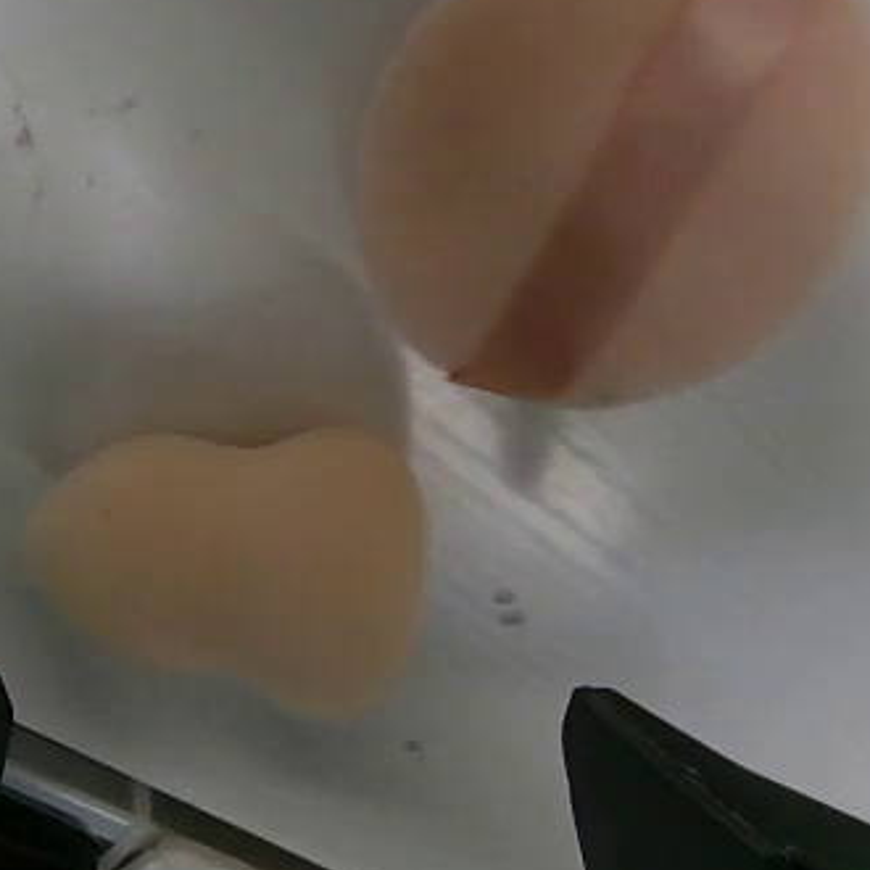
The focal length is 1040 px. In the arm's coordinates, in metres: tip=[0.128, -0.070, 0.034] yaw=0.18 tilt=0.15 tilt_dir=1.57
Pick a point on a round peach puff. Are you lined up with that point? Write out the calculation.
Round peach puff: at (626, 164)
Where the gripper would land: (281, 570)
Gap right in the image ≈ 0.040 m
Gap up in the image ≈ 0.071 m
Image right, in the arm's axes = (cos(yaw), sin(yaw)) = (cos(0.18), sin(0.18)) = (0.984, 0.179)
Image up, in the arm's axes = (-sin(yaw), cos(yaw)) = (-0.179, 0.984)
Move = gap right · image right + gap up · image up = 0.040 · (0.984, 0.179) + 0.071 · (-0.179, 0.984) = (0.027, 0.077) m
Goal = tip + move = (0.128, -0.070) + (0.027, 0.077) = (0.155, 0.007) m
Length of the move = √(0.027² + 0.077²) = 0.082 m
Lined up (within 0.02 m)? 0.082 ≥ 0.02, so no
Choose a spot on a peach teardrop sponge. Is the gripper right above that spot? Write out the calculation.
Peach teardrop sponge: at (228, 573)
Where the gripper would land: (281, 570)
Gap right in the image ≈ -0.006 m
Gap up in the image ≈ 0.025 m
Image right, in the arm's axes = (cos(yaw), sin(yaw)) = (cos(0.18), sin(0.18)) = (0.984, 0.179)
Image up, in the arm's axes = (-sin(yaw), cos(yaw)) = (-0.179, 0.984)
Move = gap right · image right + gap up · image up = -0.006 · (0.984, 0.179) + 0.025 · (-0.179, 0.984) = (-0.010, 0.024) m
Goal = tip + move = (0.128, -0.070) + (-0.010, 0.024) = (0.118, -0.046) m
Length of the move = √((-0.010)² + 0.024²) = 0.026 m
Lined up (within 0.02 m)? 0.026 ≥ 0.02, so no
